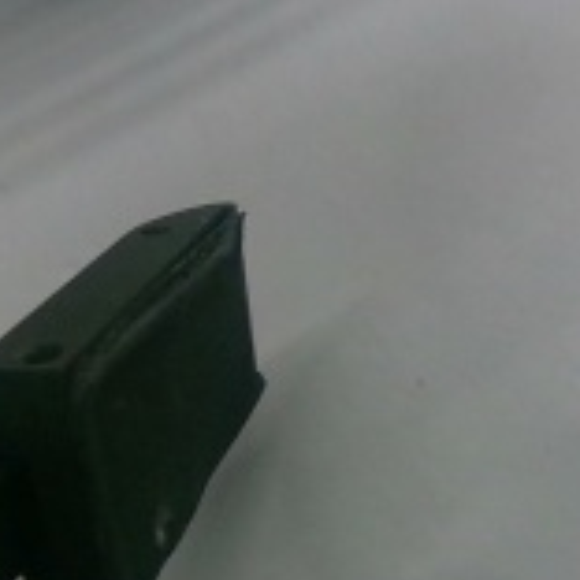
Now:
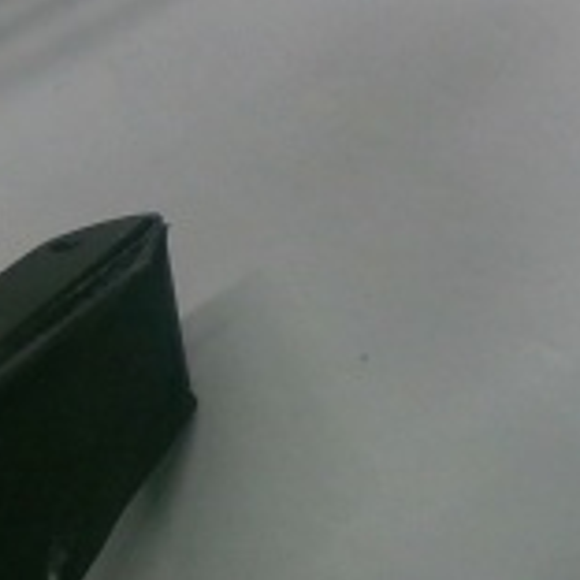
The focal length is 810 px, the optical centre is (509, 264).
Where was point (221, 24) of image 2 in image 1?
[292, 85]
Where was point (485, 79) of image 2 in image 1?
[526, 139]
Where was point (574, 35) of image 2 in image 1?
out of view
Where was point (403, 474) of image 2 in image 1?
[454, 485]
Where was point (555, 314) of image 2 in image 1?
out of view
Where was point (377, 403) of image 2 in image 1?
[431, 423]
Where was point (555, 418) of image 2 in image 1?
out of view
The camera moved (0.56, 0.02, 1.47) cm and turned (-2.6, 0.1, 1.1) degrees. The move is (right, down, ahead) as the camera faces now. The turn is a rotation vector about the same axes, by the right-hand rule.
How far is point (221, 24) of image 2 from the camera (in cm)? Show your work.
In image 1: (292, 85)
Lens distortion: small
Without the rotation = (292, 85) rotated by (2.6, -0.1, -1.1) degrees = (284, 50)
Parallax in x = 284 - 221 = 63 px
Pixels from centre = 284 - 509 = -225 px
Depth = (focal length · move right - pixels from centre · move ahead) / parallax = (810 · 0.56 - (-225) · 1.47) / 63 = (453.6 - (-330.75)) / 63 = 784.35 / 63 = 12.5 cm
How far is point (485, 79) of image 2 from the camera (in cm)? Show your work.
In image 1: (526, 139)
Lens distortion: small
Without the rotation = (526, 139) rotated by (2.6, -0.1, -1.1) degrees = (522, 101)
Parallax in x = 522 - 485 = 37 px
Pixels from centre = 522 - 509 = 13 px
Depth = (focal length · move right - pixels from centre · move ahead) / parallax = (810 · 0.56 - 13 · 1.47) / 37 = (453.6 - 19.11) / 37 = 434.49 / 37 = 11.7 cm
